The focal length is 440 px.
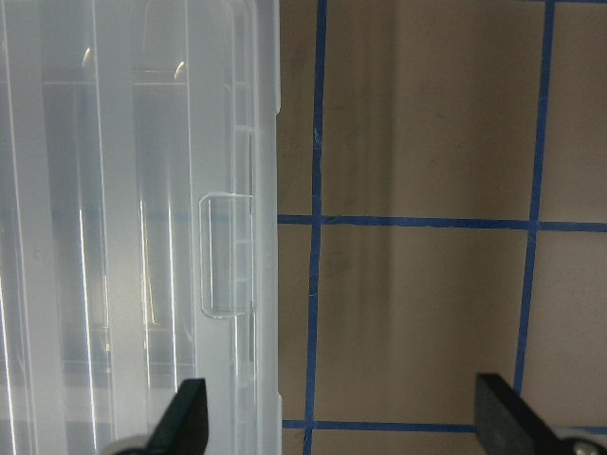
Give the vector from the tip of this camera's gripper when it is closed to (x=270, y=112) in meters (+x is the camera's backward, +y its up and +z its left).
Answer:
(-0.152, 0.139, 0.036)

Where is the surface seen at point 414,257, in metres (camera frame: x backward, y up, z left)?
(-0.482, -0.033, -0.120)

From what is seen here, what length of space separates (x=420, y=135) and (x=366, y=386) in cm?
28.5

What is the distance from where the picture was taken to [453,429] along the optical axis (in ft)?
1.670

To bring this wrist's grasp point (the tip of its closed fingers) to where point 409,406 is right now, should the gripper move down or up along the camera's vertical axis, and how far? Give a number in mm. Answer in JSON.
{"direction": "down", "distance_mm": 147}

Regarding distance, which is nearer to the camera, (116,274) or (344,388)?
(116,274)

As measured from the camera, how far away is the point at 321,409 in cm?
50.5

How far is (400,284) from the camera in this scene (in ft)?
1.595

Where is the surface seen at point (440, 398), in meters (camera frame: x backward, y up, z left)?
(-0.504, -0.196, -0.154)

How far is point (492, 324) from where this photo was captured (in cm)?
49.2

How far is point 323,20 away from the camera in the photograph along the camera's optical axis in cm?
45.1

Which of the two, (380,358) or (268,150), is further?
(380,358)

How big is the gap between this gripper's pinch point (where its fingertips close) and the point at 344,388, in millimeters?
365

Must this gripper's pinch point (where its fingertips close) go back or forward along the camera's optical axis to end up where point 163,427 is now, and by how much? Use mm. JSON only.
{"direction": "back", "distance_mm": 45}

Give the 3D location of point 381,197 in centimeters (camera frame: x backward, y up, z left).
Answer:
(-47.4, 3.2, -8.2)

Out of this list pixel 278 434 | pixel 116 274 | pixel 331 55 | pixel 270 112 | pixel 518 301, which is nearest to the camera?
pixel 270 112

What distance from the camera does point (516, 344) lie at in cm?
49.5

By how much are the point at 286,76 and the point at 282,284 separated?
8.75 inches

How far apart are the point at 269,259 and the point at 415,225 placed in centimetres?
21.3

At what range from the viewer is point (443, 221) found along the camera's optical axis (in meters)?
0.477

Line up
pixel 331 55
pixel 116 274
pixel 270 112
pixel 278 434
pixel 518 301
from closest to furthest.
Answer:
pixel 270 112, pixel 278 434, pixel 116 274, pixel 331 55, pixel 518 301

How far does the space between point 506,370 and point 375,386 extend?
0.150 meters

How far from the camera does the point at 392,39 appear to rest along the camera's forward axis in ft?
1.486

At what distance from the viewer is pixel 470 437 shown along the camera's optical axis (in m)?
0.510

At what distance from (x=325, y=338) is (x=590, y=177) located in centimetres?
33.5

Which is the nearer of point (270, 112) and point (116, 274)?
point (270, 112)

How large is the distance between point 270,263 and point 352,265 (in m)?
0.178
